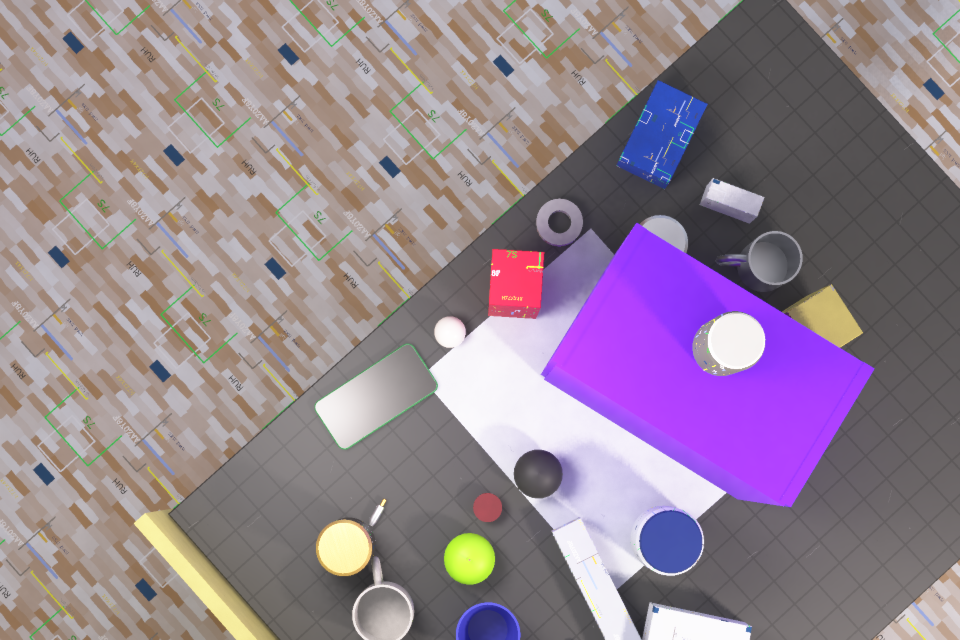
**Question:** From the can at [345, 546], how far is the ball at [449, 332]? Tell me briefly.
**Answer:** roughly 0.32 meters

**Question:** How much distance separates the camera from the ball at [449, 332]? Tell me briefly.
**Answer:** Estimated at 2.78 meters.

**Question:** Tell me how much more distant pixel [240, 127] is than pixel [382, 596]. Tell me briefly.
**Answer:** My estimate is 0.98 meters.

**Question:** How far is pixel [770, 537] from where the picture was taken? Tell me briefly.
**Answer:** That's 2.81 meters.

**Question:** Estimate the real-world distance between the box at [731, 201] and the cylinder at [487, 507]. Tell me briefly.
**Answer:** Best guess: 0.53 meters.

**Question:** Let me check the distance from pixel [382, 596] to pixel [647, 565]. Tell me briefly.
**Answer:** I get 0.37 meters.

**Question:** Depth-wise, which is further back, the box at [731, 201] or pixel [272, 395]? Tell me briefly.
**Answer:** It's pixel [272, 395].

